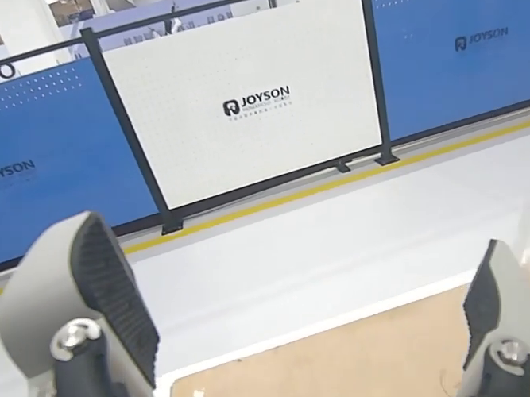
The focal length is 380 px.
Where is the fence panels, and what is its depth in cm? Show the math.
Pixel: (241, 123)
Edge pixels: (137, 134), (369, 61)
Size in pixels = sqrt((369 - 137)^2 + (134 - 61)^2) = 243 px
Physical size: about 148.6 cm
Depth = focal length * physical size / size in pixels = 380 * 148.6 / 243 = 232.4 cm
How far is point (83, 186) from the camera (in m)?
2.22
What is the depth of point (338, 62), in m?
2.33
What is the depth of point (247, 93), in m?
2.28
